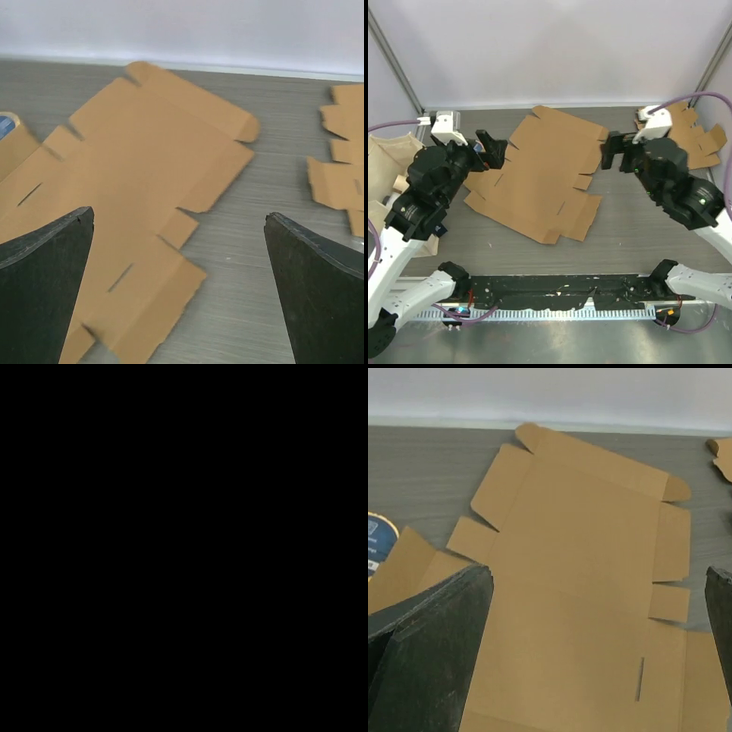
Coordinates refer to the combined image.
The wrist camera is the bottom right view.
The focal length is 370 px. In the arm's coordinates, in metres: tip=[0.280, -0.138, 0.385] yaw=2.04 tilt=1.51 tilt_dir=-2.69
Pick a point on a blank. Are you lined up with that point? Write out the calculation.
Blank: pixel (586, 574)
Where the gripper would land, going straight down: (506, 718)
Offset right in the picture ≈ 0.091 m
Offset up in the picture ≈ 0.205 m
Picture right, in the arm's axes = (cos(yaw), sin(yaw)) = (cos(2.04), sin(2.04)) = (-0.452, 0.892)
Picture up, in the arm's axes = (-sin(yaw), cos(yaw)) = (-0.892, -0.452)
Move = offset right × picture right + offset up × picture up = 0.091 × (-0.452, 0.892) + 0.205 × (-0.892, -0.452) = (-0.224, -0.011) m
Target = tip + move = (0.280, -0.138) + (-0.224, -0.011) = (0.056, -0.149) m
Length of the move = √((-0.224)² + (-0.011)²) = 0.224 m
Lined up (within 0.02 m)? 0.224 ≥ 0.02, so no
